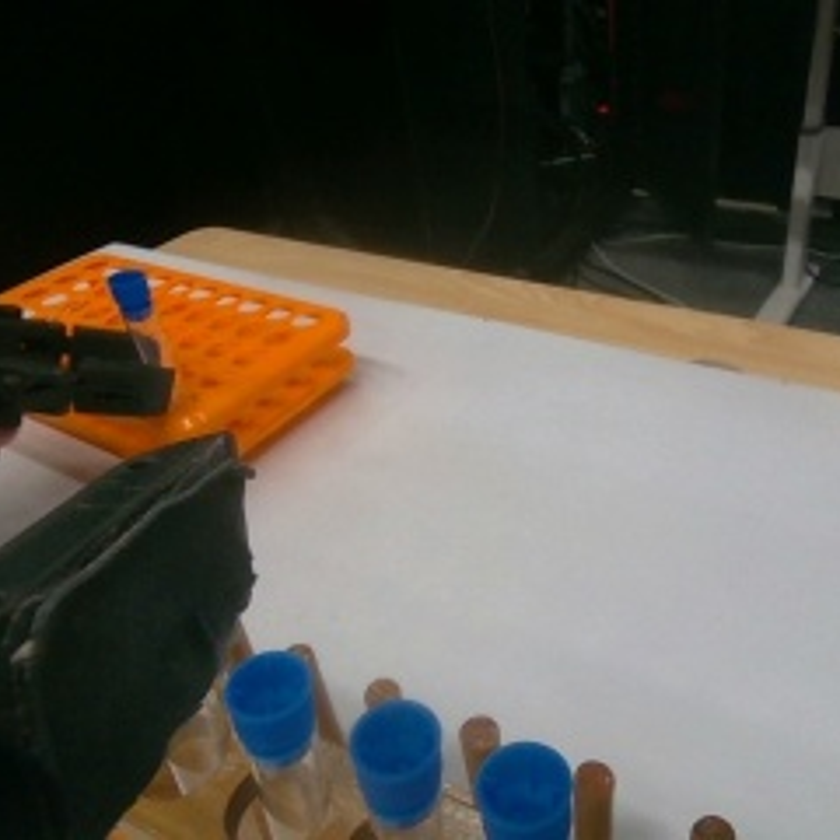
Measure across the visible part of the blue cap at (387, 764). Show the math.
Real size: about 1.4 cm
Edge pixels: (355, 764), (439, 764)
Size in the image = 439 - 355 = 84 px
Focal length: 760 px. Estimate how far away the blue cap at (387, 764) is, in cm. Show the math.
Depth = focal length * real size / size in the image = 760 * 1.4 / 84 = 12.7 cm
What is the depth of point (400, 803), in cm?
13.2
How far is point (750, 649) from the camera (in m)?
0.292
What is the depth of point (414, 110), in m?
1.538
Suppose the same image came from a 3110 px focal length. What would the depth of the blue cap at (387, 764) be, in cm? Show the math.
Depth = focal length * real size / size in the image = 3110 * 1.4 / 84 = 51.8 cm
